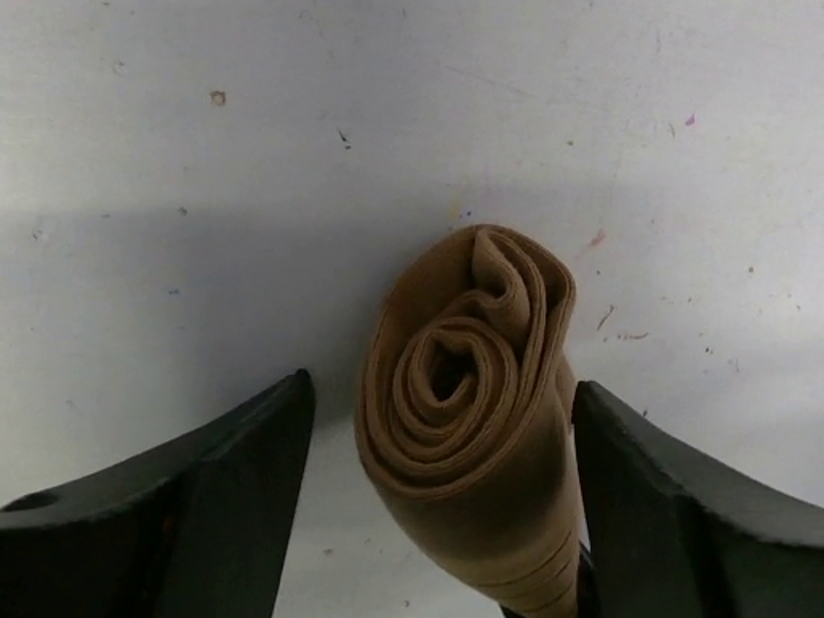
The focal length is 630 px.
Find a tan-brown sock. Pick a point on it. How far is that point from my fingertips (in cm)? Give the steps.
Where the fingertips would meet: pixel (441, 392), depth ≈ 14.9 cm
Tan-brown sock: pixel (471, 394), depth ≈ 13.0 cm
Forward = object depth - fingertip depth = 13.0 - 14.9 = -1.9 cm
Right of the fingertips ≈ 0.7 cm
Down from the fingertips ≈ -0.2 cm
Straight-line distance = sqrt(forward^2 + right^2 + down^2) = sqrt((-1.9)^2 + 0.7^2 + (-0.2)^2) = 2.0 cm
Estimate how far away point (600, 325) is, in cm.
19.3
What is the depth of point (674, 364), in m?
0.22
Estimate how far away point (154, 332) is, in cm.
13.0
